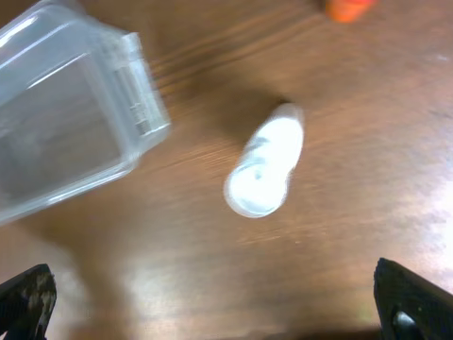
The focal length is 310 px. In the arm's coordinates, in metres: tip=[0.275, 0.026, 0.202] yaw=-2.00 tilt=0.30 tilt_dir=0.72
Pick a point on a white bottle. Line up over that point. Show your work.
White bottle: at (256, 188)
Where the gripper would land: (240, 194)
Offset right in the picture: about 0.007 m
Offset up in the picture: about 0.004 m
Picture right, in the arm's axes = (cos(yaw), sin(yaw)) = (cos(-2.00), sin(-2.00)) = (-0.416, -0.909)
Picture up, in the arm's axes = (-sin(yaw), cos(yaw)) = (0.909, -0.416)
Move = offset right * picture right + offset up * picture up = 0.007 * (-0.416, -0.909) + 0.004 * (0.909, -0.416) = (0.001, -0.008) m
Goal = tip + move = (0.275, 0.026) + (0.001, -0.008) = (0.276, 0.018) m
Length of the move = sqrt(0.001^2 + (-0.008)^2) = 0.008 m
Already lined up (within 0.02 m)? 0.008 < 0.02, so yes
